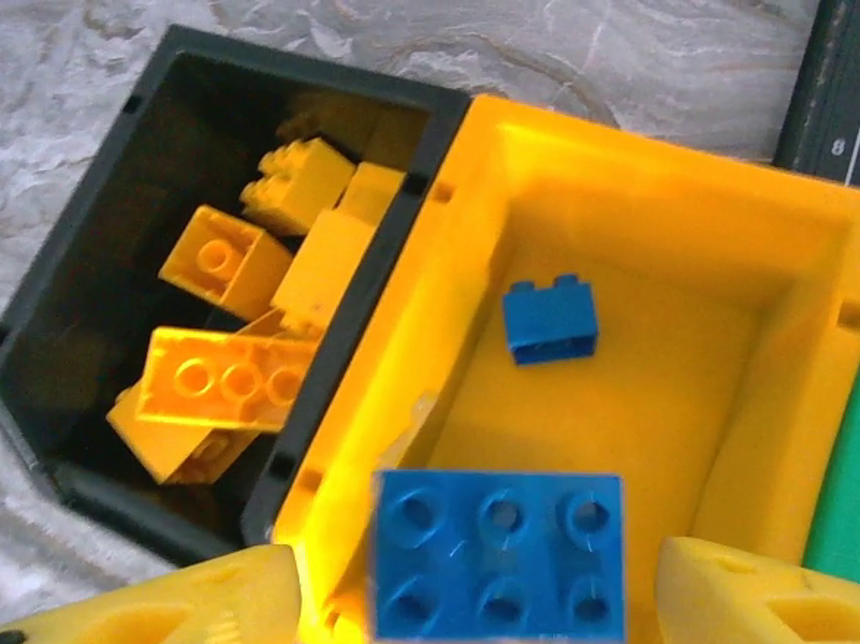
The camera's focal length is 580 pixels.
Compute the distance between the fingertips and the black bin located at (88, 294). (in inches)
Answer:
7.2
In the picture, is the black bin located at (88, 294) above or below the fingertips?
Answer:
above
